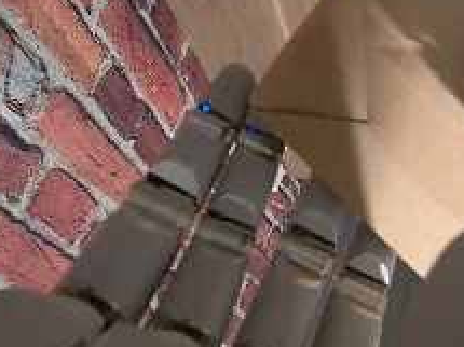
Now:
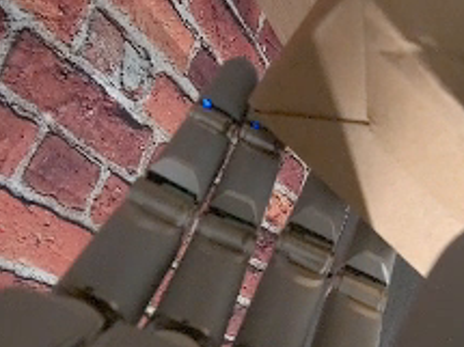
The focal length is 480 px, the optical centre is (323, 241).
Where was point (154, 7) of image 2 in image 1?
[56, 13]
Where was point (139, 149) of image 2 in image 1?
[24, 174]
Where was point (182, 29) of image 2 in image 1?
[90, 42]
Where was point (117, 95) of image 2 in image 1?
out of view
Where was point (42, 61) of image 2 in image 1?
out of view
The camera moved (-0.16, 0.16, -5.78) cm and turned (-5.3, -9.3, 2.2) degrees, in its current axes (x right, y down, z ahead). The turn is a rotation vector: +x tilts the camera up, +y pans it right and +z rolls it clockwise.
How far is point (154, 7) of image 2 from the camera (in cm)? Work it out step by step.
Match in image 1: (56, 13)
Lens distortion: small, but non-square pixels can throw off triangulation
Depth by eye ≈ 57.4 cm
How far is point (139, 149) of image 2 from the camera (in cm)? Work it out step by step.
Match in image 1: (24, 174)
Lens distortion: small, but non-square pixels can throw off triangulation
Depth by eye ≈ 59.8 cm
